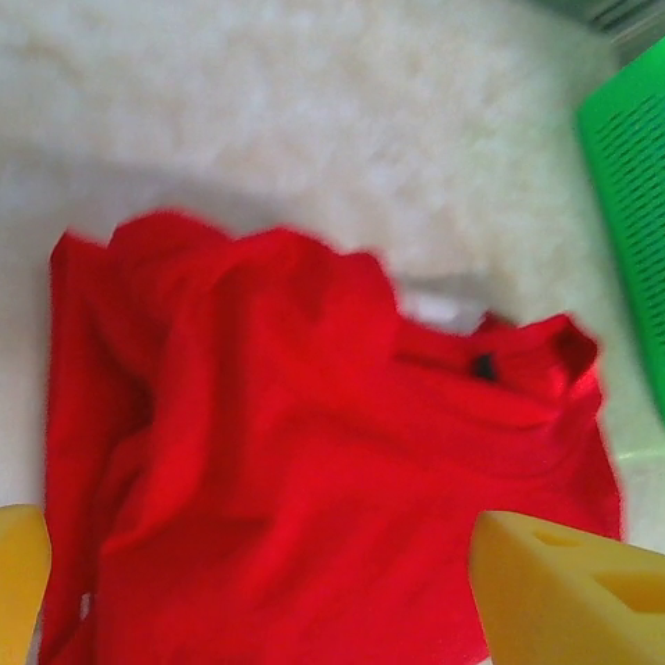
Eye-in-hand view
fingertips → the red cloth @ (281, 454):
8 cm
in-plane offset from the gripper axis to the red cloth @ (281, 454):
right 1 cm and down 4 cm
